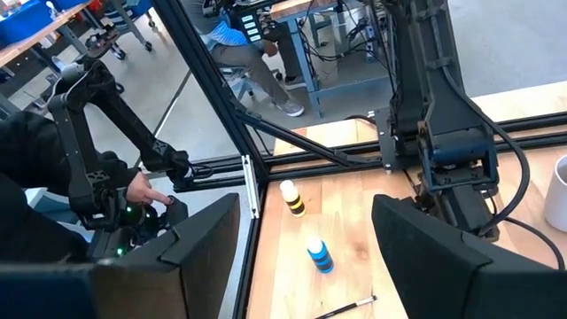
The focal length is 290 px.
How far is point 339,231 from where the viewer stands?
1.963 feet

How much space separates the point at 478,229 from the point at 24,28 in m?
4.061

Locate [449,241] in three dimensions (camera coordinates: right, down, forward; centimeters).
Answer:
(4.0, 2.0, 6.9)

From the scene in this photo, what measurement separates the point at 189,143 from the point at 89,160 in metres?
2.117

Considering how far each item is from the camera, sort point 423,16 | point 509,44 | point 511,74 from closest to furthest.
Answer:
point 423,16 → point 511,74 → point 509,44

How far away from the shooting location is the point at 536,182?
0.537 m

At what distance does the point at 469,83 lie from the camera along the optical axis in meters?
1.945

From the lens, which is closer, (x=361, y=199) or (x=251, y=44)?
(x=361, y=199)

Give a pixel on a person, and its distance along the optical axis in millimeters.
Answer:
(35,168), 507 millimeters

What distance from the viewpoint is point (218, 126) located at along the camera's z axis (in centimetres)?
256.4

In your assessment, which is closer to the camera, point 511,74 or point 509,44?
point 511,74

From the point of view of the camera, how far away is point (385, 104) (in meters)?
1.939

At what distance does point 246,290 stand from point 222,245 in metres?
0.546

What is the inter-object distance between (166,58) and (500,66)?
3.972 metres

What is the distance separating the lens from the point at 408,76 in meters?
0.497

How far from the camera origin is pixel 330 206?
2.119 ft

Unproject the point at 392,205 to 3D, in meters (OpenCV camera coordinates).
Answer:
(0.036, 0.016, 0.093)

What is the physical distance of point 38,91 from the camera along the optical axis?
331.6 centimetres
